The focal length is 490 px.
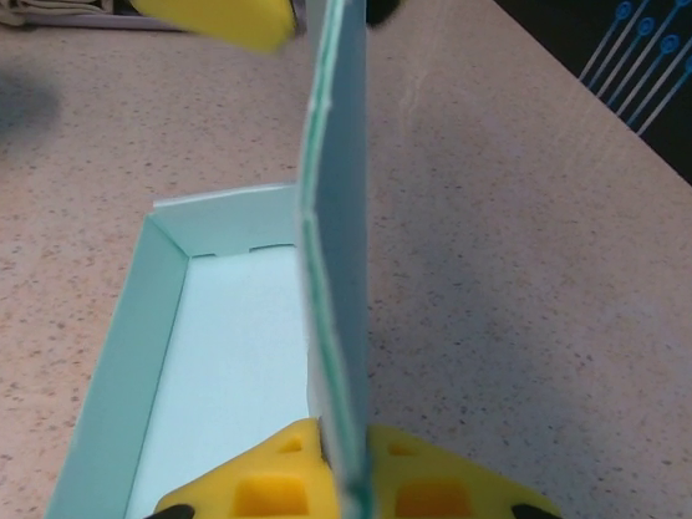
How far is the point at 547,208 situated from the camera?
41.8 centimetres

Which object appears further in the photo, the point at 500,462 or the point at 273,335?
the point at 500,462

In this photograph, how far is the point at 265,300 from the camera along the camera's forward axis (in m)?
0.245

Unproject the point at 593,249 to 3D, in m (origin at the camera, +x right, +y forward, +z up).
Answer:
(0.201, 0.395, 0.008)

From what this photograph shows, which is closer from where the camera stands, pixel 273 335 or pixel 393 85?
pixel 273 335

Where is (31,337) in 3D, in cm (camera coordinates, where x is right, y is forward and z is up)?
(-16.6, 25.3, -4.1)

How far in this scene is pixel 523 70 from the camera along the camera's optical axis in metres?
0.591

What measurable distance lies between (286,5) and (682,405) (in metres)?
0.338

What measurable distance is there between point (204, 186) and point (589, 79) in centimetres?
49.1

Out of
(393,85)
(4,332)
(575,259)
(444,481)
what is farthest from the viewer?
(393,85)

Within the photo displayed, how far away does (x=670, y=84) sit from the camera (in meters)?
0.503

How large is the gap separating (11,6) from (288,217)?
1.216 feet

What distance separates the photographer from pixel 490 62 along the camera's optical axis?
58.6 cm

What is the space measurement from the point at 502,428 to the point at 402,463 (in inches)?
8.89

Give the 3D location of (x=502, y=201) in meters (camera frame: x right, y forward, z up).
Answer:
(0.132, 0.412, 0.049)

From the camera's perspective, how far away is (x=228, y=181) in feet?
1.186

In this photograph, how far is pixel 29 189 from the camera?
0.318m

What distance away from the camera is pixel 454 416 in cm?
27.3

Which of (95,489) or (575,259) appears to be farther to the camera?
(575,259)

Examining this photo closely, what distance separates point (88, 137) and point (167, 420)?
0.247 meters

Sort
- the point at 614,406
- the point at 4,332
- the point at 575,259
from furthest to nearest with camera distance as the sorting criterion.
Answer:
the point at 575,259
the point at 614,406
the point at 4,332

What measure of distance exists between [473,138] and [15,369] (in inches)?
15.91

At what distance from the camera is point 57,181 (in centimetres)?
32.8
